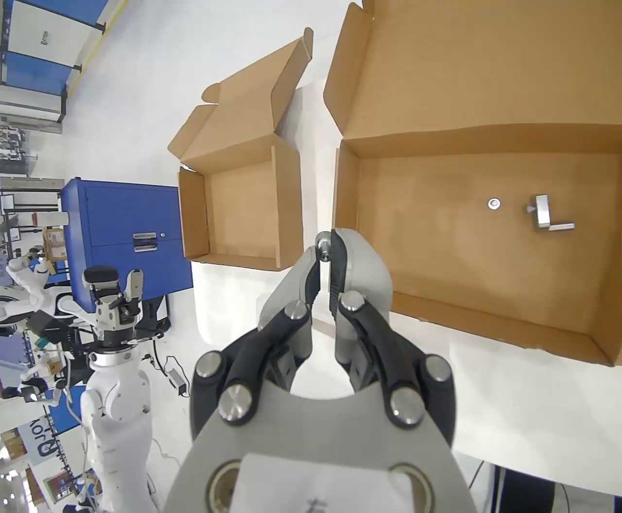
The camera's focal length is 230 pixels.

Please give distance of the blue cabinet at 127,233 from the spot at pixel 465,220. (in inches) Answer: About 58 inches
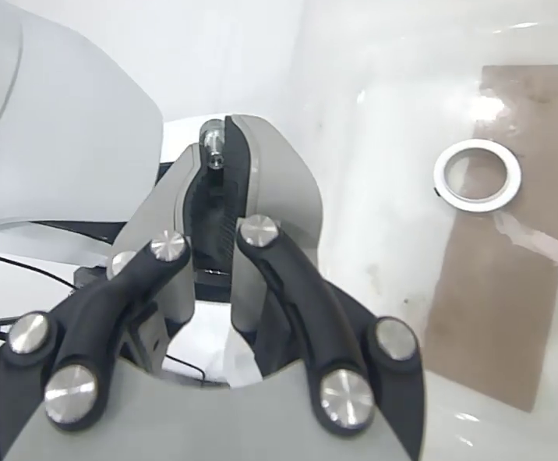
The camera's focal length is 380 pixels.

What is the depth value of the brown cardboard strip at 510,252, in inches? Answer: About 10 inches
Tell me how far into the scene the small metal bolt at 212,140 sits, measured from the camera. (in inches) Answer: About 5 inches
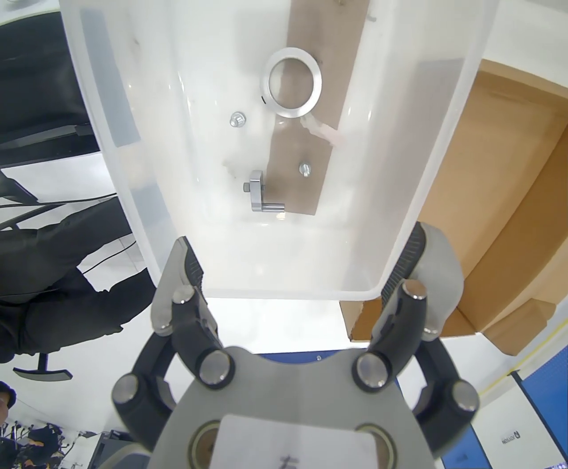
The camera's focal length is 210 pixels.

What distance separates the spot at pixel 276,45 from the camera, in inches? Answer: About 6 inches
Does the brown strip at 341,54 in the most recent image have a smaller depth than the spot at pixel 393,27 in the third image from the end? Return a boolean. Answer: True
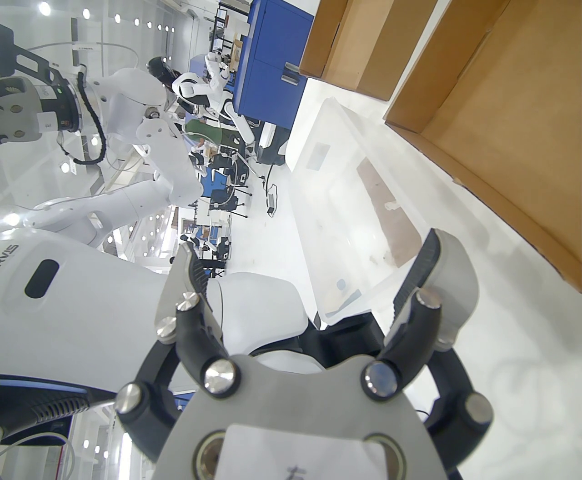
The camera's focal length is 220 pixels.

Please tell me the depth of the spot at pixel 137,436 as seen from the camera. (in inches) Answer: About 2 inches
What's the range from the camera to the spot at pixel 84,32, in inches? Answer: About 139 inches
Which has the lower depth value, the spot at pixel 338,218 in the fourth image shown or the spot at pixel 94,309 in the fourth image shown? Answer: The spot at pixel 94,309 in the fourth image shown
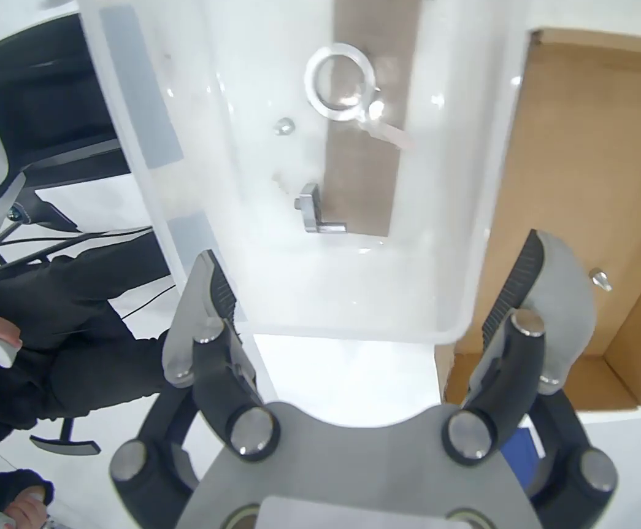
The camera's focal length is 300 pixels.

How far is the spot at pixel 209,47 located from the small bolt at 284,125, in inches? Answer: About 3 inches
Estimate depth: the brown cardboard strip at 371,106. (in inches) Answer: About 8 inches
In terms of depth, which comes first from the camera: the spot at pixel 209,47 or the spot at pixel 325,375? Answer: The spot at pixel 209,47
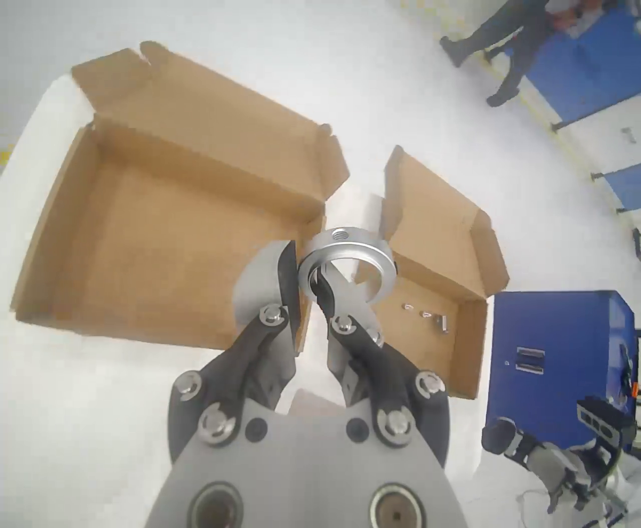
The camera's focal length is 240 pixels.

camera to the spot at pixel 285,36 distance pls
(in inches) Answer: About 51 inches
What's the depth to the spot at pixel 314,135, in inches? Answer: About 20 inches
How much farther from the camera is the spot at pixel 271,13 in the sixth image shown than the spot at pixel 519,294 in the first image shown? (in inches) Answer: 40 inches
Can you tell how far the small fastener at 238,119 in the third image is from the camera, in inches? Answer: About 7 inches
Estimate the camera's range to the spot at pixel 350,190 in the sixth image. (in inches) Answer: About 19 inches
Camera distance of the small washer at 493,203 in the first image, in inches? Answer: About 11 inches
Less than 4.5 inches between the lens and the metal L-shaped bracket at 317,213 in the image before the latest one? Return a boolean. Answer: False
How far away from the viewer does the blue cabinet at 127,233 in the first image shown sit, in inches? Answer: About 46 inches
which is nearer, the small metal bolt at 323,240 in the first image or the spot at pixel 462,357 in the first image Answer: The small metal bolt at 323,240 in the first image
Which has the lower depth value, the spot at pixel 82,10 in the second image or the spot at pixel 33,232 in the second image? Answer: The spot at pixel 33,232 in the second image
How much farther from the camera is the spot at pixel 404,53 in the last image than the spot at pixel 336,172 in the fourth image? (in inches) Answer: 50 inches
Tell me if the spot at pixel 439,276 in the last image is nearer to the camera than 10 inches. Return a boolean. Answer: False
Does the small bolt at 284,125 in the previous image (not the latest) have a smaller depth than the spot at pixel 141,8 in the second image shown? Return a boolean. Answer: True
